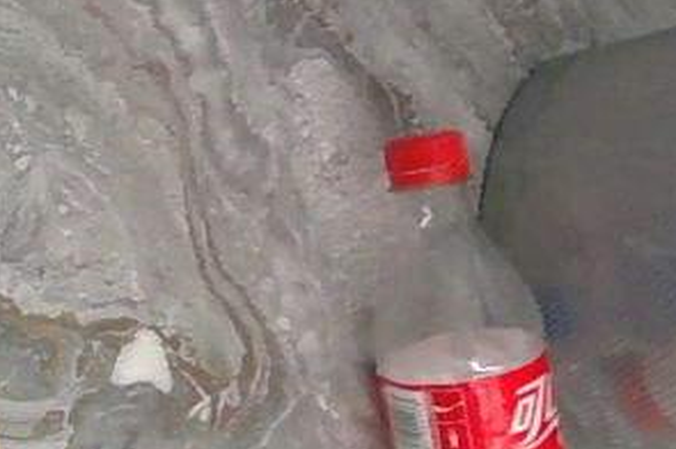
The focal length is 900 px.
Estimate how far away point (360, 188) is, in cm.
35.0
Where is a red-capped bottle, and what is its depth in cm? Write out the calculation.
Position in the image: (470, 411)
Endpoints: (386, 413), (550, 382)
Span in pixels = √((550 − 386)² + (413 − 382)²) = 167 px
Physical span ≈ 5.8 cm
Distance = focal length × physical span ÷ span in pixels = 900 × 5.8 ÷ 167 = 31.3 cm
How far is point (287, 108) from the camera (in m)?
0.329
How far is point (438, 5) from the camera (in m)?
0.399
